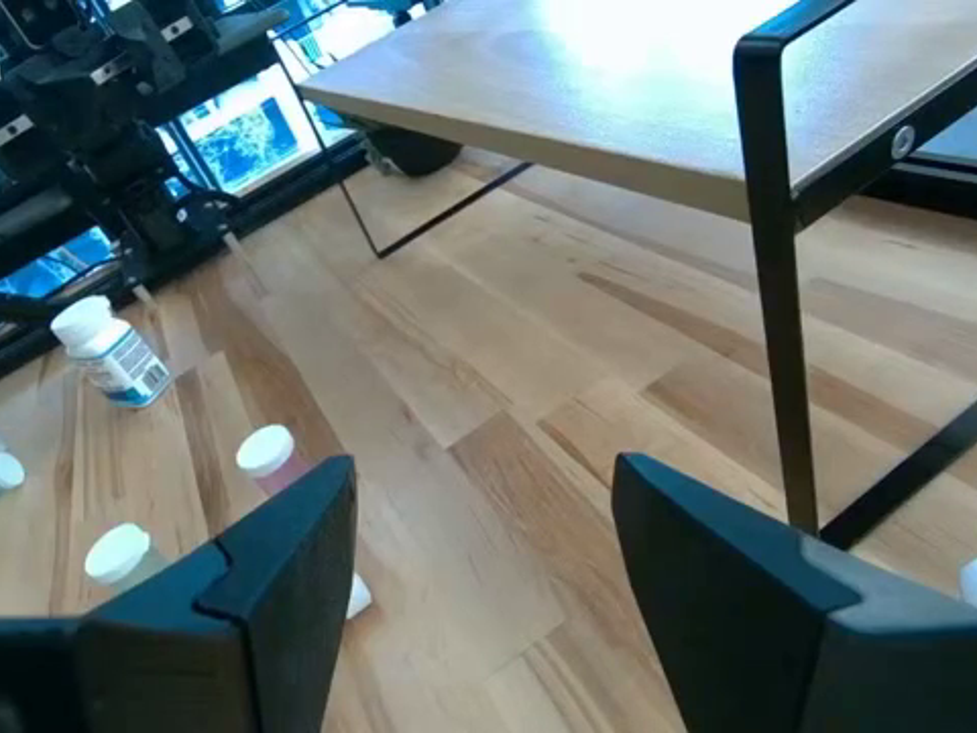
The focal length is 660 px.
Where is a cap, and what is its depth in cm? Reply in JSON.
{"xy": [119, 550], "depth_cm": 28.5}
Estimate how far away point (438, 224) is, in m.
0.56
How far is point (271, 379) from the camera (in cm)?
46.7
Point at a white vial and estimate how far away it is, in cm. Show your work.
Location: (108, 349)
Endpoints: (70, 307), (152, 400)
Span in the image = √((152 - 70)² + (400 - 307)²) = 124 px
True span ≈ 9.0 cm
Distance = focal length × true span / span in the image = 660 × 9.0 / 124 = 47.9 cm
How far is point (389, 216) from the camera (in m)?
0.61
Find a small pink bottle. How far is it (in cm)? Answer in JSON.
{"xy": [267, 457], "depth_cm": 29.4}
